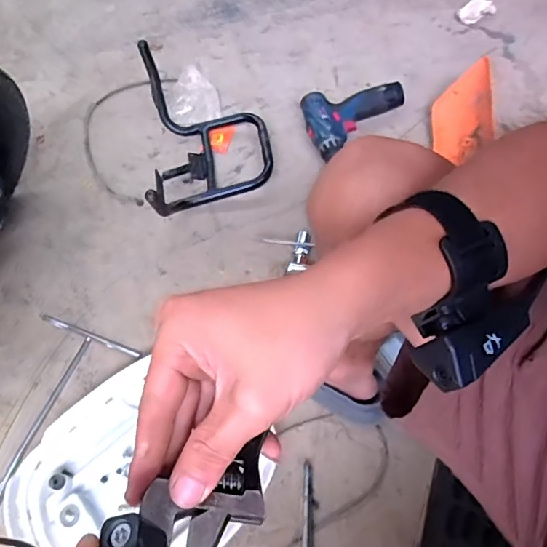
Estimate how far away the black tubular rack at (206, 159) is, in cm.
86.3
